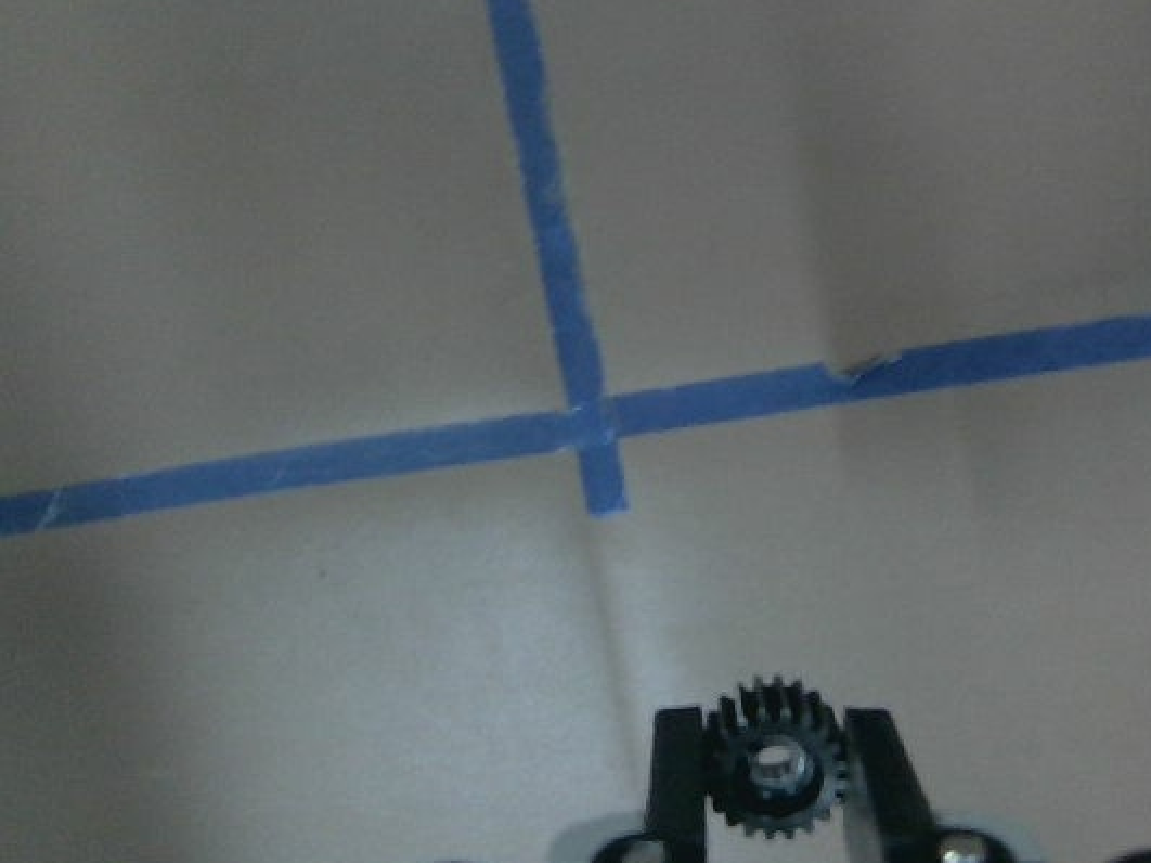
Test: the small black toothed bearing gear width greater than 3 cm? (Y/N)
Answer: N.
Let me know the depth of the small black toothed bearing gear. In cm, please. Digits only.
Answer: 14.6
